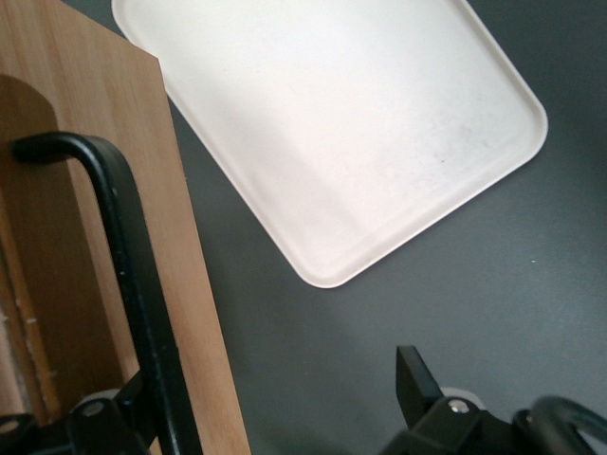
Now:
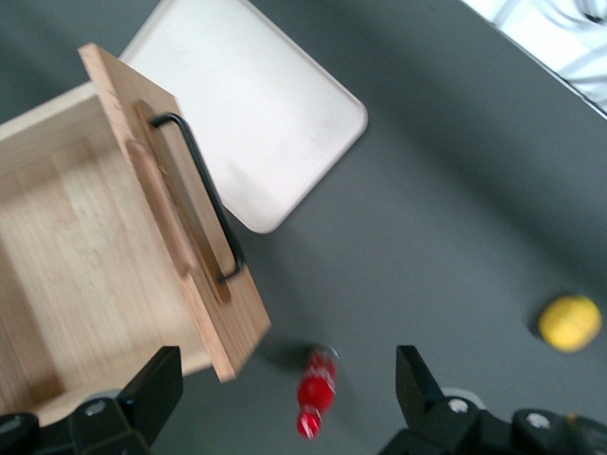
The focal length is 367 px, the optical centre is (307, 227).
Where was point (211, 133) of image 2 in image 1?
[266, 109]
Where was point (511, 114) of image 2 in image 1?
out of view
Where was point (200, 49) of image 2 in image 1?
out of view
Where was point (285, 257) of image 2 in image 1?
[346, 329]
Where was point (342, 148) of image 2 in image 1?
[485, 179]
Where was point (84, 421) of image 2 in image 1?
on the gripper
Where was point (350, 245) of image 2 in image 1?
[456, 335]
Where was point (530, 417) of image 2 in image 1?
on the gripper
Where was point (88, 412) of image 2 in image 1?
on the gripper
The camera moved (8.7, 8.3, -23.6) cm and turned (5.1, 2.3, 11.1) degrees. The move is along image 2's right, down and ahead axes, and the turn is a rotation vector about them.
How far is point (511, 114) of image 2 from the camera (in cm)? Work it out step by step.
Same point in image 1: out of view, so can't triangulate
Estimated depth ~ 55.1 cm
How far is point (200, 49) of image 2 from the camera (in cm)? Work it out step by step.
Same point in image 1: out of view, so can't triangulate
Estimated depth ~ 59.5 cm
